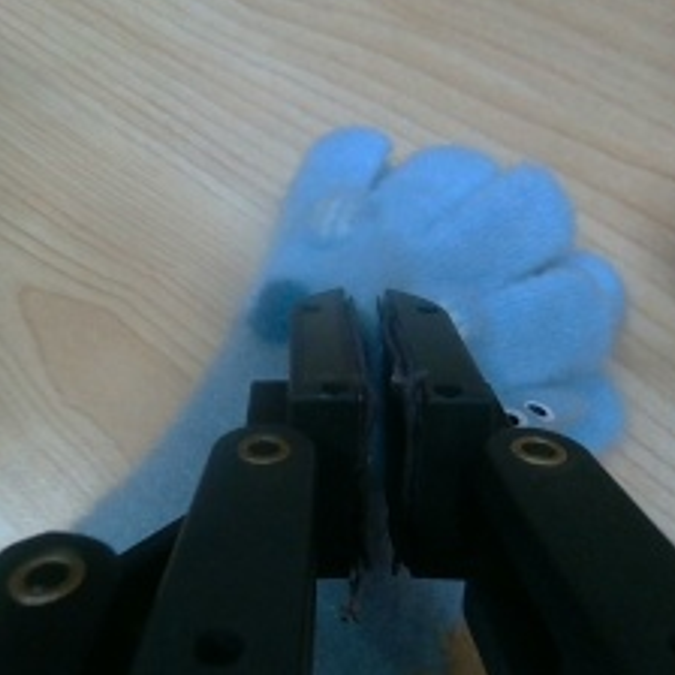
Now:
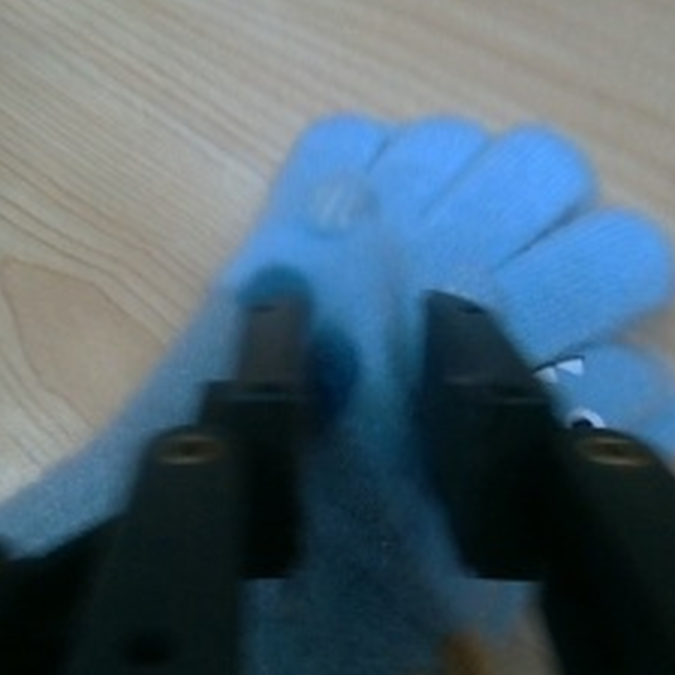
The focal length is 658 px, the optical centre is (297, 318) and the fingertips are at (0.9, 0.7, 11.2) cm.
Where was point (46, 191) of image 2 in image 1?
[59, 223]
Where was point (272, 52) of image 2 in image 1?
[262, 88]
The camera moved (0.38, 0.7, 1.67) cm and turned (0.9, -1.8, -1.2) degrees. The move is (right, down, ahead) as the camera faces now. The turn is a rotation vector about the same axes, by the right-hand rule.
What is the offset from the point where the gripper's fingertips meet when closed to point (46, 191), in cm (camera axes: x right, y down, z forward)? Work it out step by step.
In image 1: (59, 223)
Lens distortion: small
Corrected for the turn = (59, 223) rotated by (-0.9, 1.8, 1.2) degrees = (85, 230)
Disparity in x = 85 - 46 = 39 px
Pixels from centre = 85 - 297 = -212 px
Depth = (focal length · move right - pixels from centre · move ahead) / disparity = (658 · 0.38 - (-212) · 1.67) / 39 = (250.04 - (-354.04)) / 39 = 604.08 / 39 = 15.5 cm
Right of the camera = (x - centre x) · depth / focal length = (46 - 297) · 15.5 / 658 = -5.9 cm
Down from the camera = (y - centre y) · depth / focal length = (191 - 318) · 15.5 / 658 = -3.0 cm
Offset = (right, down, depth) - fingertips = (-5.9, -3.0, 15.5) - (0.9, 0.7, 11.2) = (-6.8, -3.7, 4.3) cm
Between the fingers? no
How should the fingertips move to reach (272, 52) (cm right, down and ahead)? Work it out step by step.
In image 1: (262, 88)
Lens distortion: small
Corrected for the turn = (262, 88) rotated by (-0.9, 1.8, 1.2) degrees = (288, 99)
Disparity in y = 99 - 52 = 47 px
Pixels from centre = 99 - 318 = -219 px
Depth = (focal length · move down - pixels from centre · move ahead) / disparity = (658 · 0.7 - (-219) · 1.67) / 47 = (460.6 - (-365.73)) / 47 = 826.33 / 47 = 17.6 cm
Right of the camera = (x - centre x) · depth / focal length = (272 - 297) · 17.6 / 658 = -0.7 cm
Down from the camera = (y - centre y) · depth / focal length = (52 - 318) · 17.6 / 658 = -7.1 cm
Offset = (right, down, depth) - fingertips = (-0.7, -7.1, 17.6) - (0.9, 0.7, 11.2) = (-1.6, -7.8, 6.4) cm
Between the fingers? no
